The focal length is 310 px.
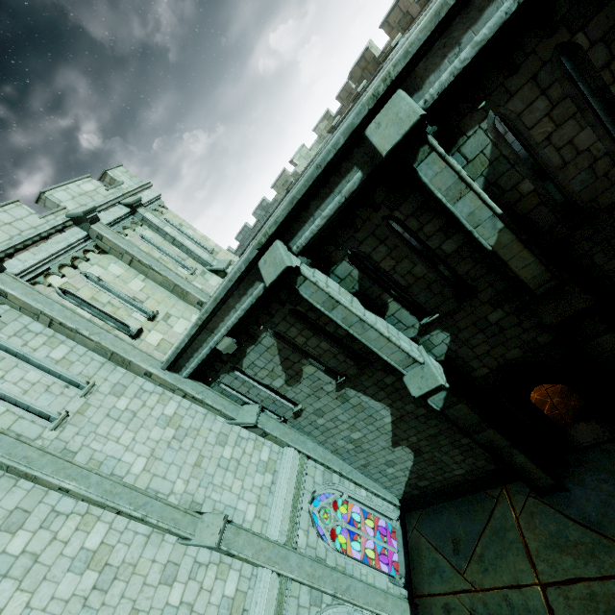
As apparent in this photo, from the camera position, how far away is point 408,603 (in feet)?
30.8

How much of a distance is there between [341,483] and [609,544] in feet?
22.7

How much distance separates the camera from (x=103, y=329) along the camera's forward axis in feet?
28.7

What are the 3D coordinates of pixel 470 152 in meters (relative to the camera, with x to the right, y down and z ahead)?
(2.74, -2.61, 5.16)

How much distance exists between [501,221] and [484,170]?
92 cm

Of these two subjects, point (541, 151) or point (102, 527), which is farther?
point (102, 527)

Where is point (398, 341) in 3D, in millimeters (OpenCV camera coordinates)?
(2120, 796, 7180)

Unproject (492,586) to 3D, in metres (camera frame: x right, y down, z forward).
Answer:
(5.05, 7.62, 8.40)

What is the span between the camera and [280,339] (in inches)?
327

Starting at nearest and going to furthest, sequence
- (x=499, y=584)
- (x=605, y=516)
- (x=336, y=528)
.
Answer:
1. (x=605, y=516)
2. (x=499, y=584)
3. (x=336, y=528)

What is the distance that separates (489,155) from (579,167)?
147 centimetres

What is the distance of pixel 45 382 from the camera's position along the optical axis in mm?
7656

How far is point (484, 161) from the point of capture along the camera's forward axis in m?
5.22

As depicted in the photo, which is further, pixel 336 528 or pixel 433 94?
pixel 336 528

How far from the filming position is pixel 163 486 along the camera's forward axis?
7758mm

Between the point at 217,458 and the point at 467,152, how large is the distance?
31.3 ft

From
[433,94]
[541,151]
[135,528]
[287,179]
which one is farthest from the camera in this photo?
[287,179]

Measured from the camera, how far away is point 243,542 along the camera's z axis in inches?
298

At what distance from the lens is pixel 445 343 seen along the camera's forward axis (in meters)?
7.55

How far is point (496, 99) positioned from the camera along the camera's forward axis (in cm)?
471

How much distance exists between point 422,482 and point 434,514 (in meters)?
1.14

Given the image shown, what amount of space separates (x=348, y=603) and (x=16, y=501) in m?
8.61

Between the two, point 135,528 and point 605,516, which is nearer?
point 135,528
